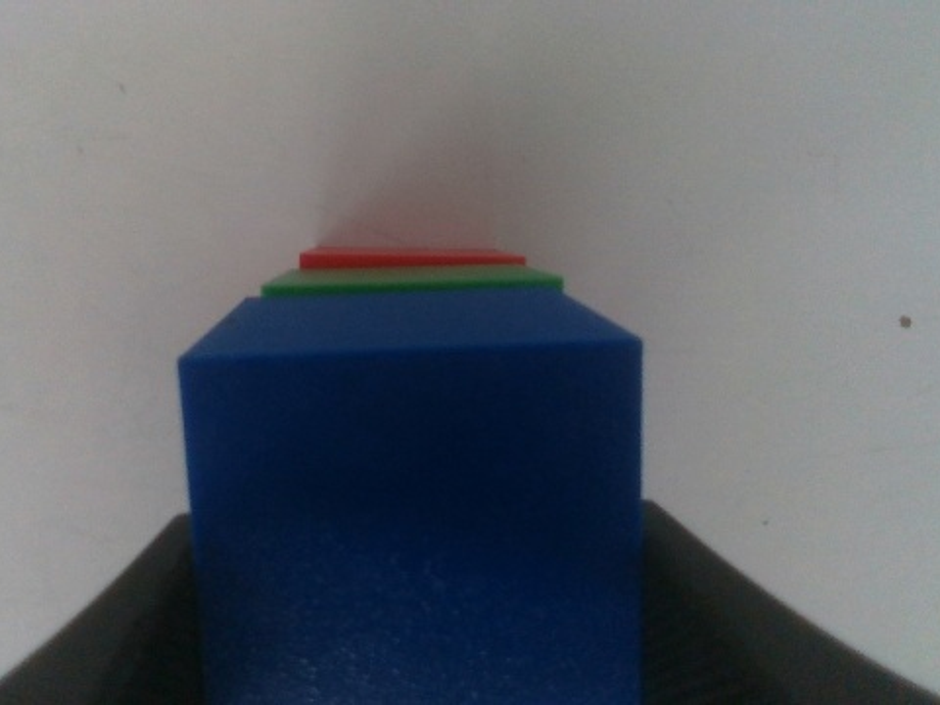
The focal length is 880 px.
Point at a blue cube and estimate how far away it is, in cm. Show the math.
Pixel: (410, 420)
Edge pixels: (190, 497), (639, 497)
Apparent size = 639 - 190 = 449 px
Real size ~ 5.0 cm
Depth = focal length * real size / apparent size = 880 * 5.0 / 449 = 9.8 cm
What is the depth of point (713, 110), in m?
0.235
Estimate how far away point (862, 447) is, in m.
0.247
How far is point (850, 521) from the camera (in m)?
0.249
